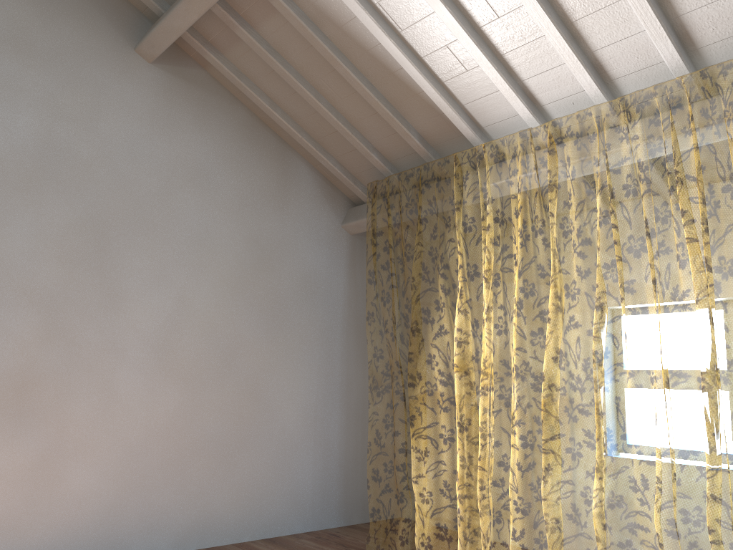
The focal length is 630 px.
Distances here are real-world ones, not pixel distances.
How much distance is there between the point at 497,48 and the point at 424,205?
11.0 metres

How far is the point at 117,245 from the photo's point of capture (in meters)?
4.02

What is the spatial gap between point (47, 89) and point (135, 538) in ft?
9.16

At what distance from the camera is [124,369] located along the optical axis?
3.96m

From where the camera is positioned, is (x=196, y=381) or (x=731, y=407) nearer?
(x=196, y=381)

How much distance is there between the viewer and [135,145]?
4171 mm

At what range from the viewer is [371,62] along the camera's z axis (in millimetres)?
3901

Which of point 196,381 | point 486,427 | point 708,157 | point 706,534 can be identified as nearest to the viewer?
point 196,381

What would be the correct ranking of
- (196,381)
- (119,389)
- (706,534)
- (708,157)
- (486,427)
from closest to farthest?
(119,389) → (196,381) → (706,534) → (708,157) → (486,427)

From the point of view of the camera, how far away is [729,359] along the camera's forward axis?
10064 millimetres

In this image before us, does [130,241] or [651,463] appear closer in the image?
[130,241]

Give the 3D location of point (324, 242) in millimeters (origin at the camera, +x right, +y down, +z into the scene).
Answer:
(-336, -261, 5095)

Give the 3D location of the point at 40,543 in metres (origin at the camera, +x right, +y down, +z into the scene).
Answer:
(-1.82, 1.50, 3.55)

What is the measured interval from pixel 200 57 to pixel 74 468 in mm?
2824

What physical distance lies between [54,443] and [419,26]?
3.15m

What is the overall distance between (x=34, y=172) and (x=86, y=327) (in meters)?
0.96

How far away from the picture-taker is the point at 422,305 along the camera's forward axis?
48.8ft

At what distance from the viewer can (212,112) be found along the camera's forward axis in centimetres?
457

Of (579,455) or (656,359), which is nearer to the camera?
(656,359)

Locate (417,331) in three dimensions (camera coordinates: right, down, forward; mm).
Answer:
(2009, 2233, 24914)

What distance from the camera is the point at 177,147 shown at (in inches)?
172

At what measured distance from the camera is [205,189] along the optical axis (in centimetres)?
447

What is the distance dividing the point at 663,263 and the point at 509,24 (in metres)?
9.05
